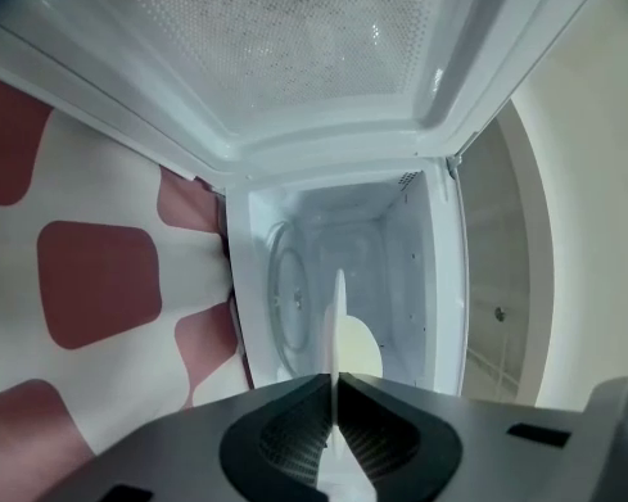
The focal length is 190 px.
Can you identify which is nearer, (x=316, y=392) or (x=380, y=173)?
(x=316, y=392)

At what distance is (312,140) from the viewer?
137 mm

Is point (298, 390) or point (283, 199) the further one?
point (283, 199)

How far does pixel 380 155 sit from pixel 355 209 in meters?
0.225

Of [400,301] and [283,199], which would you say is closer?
[283,199]

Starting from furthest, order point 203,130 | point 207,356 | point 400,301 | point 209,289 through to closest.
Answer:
1. point 400,301
2. point 209,289
3. point 207,356
4. point 203,130

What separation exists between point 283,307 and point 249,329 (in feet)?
0.204

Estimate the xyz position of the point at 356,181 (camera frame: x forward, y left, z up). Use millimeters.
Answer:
(197, -43, 73)

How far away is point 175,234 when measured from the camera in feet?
0.491

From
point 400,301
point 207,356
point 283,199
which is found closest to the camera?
point 207,356

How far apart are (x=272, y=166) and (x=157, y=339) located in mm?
166

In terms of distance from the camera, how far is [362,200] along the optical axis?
33.3 cm

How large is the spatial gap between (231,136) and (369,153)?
0.108m

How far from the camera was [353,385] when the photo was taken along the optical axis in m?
0.082

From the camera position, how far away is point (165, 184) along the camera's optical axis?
0.460 ft

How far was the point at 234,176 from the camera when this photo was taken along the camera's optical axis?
0.171 metres

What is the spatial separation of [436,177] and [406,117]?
0.074 metres

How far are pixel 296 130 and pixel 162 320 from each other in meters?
0.173

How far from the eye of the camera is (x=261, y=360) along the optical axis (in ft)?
0.618

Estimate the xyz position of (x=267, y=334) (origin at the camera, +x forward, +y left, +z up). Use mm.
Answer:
(190, 50, -87)

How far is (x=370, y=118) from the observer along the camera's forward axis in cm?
12.4

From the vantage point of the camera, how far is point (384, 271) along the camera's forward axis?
0.414 metres

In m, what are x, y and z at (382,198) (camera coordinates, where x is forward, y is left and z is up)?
(0.287, -0.103, 0.083)
